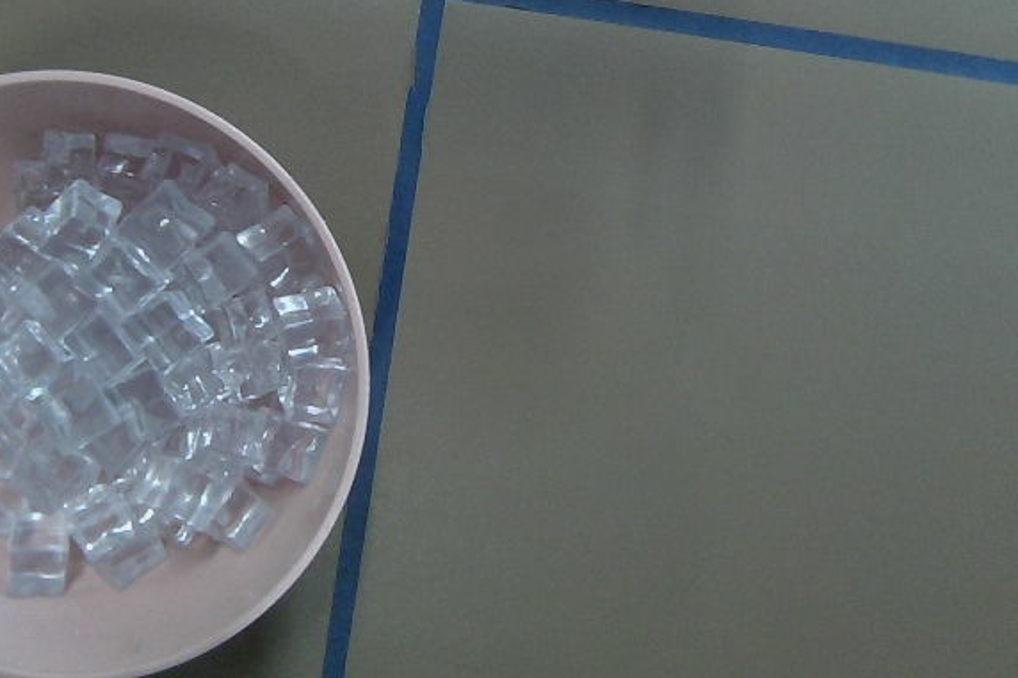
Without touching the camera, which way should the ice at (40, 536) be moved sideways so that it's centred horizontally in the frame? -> Right.
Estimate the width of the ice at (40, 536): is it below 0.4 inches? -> No.
